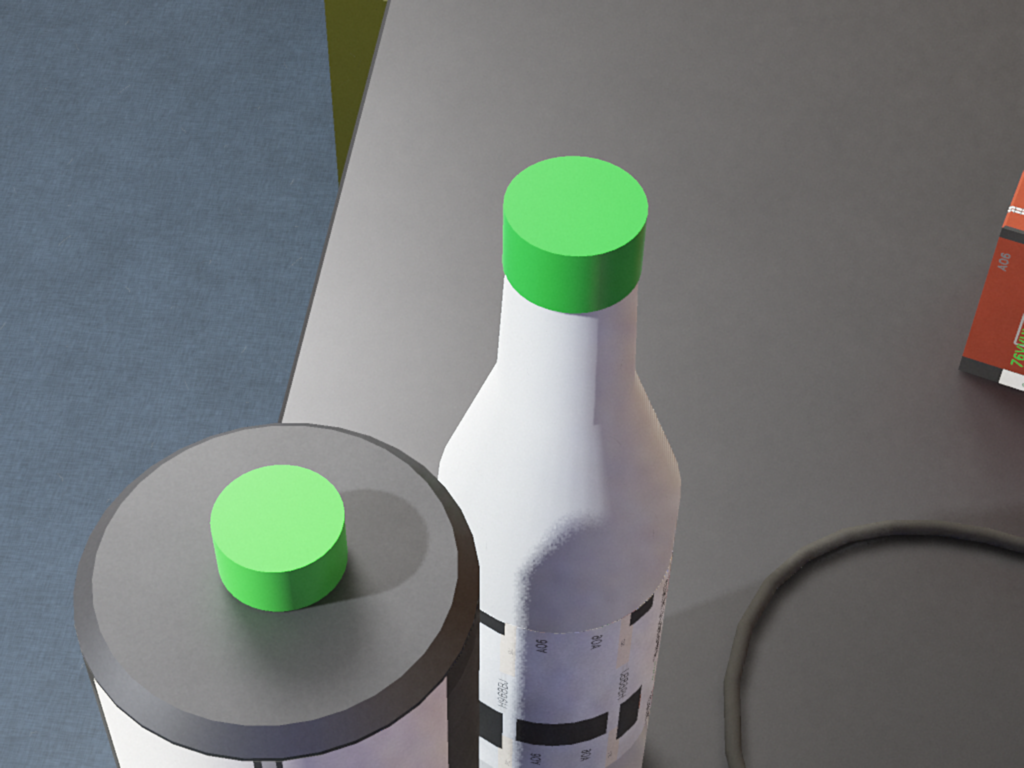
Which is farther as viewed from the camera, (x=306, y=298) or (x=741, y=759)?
(x=306, y=298)

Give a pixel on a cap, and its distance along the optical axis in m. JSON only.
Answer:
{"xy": [280, 537], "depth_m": 0.314}

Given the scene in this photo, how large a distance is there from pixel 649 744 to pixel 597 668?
104 mm

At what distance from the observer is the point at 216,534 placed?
31.4cm

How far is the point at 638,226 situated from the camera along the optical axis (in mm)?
368

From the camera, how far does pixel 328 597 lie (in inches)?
12.62

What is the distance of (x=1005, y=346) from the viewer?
0.634 m

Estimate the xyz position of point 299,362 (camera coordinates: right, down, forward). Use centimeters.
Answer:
(-7.7, -0.8, 65.0)

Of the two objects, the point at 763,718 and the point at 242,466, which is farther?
the point at 763,718

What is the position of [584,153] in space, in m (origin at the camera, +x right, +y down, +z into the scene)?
(0.029, -0.093, 0.726)

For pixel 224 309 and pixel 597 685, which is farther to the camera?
pixel 224 309

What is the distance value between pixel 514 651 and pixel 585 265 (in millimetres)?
126

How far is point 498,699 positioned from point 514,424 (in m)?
0.098

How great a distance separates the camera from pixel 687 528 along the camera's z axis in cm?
60.4

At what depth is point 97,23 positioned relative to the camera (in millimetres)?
2087

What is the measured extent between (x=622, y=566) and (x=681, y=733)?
14.5 centimetres

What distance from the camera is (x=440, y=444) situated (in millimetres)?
626

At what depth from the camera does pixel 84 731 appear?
1.479 m
